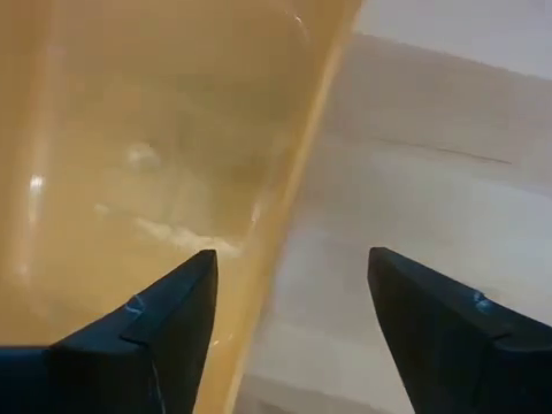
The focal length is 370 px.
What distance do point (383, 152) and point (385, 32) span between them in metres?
0.048

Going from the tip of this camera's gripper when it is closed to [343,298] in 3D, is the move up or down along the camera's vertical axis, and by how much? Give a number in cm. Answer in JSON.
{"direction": "down", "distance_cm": 2.4}

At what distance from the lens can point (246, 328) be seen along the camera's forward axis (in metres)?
0.178

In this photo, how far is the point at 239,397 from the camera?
0.604 ft

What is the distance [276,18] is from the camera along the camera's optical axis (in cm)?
15.5

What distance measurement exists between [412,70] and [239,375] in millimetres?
160

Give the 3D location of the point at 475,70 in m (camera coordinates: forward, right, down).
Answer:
(0.150, 0.080, -0.055)

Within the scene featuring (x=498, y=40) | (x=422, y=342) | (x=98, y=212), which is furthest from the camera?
(x=98, y=212)

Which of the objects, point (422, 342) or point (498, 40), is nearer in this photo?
point (422, 342)

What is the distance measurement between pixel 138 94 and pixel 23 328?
0.134 meters

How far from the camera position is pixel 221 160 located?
0.166m

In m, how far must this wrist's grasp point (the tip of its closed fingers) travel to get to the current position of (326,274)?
0.063

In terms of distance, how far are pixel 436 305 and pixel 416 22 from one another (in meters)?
0.123

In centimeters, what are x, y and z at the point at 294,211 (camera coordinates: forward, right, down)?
(16.6, 0.8, 0.2)

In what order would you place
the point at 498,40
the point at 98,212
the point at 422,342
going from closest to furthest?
the point at 422,342, the point at 498,40, the point at 98,212

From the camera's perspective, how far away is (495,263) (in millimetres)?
161

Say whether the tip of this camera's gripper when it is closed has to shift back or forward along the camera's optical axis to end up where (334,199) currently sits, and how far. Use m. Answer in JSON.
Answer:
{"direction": "forward", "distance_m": 0.054}

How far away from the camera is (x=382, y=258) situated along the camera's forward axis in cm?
9.8

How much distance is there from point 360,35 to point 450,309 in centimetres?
12.2

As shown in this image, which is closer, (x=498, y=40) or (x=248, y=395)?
(x=498, y=40)

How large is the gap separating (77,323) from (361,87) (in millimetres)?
179

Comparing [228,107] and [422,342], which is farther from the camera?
[228,107]

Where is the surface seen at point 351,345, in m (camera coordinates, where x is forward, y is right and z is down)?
(0.174, 0.035, 0.064)

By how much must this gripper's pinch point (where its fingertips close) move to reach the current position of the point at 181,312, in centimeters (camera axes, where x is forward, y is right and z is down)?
(-3.8, -2.7, 0.2)

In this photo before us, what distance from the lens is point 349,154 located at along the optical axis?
6.30 inches

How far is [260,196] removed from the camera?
167 mm

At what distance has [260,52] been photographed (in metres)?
0.157
